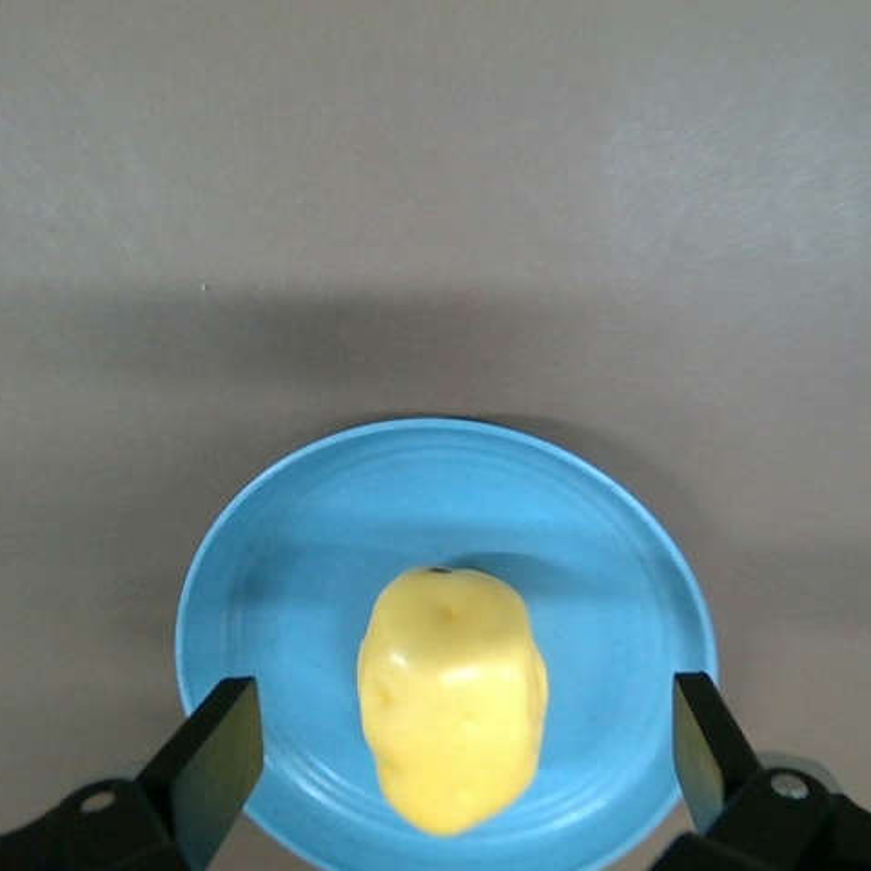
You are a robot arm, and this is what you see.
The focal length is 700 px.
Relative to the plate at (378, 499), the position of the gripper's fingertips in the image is lower.
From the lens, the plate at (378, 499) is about 25.8 cm away.
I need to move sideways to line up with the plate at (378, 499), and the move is 3.8 cm to the left.
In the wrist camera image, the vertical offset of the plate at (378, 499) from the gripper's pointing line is 2.6 cm up.
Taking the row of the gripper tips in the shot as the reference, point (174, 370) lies above it.
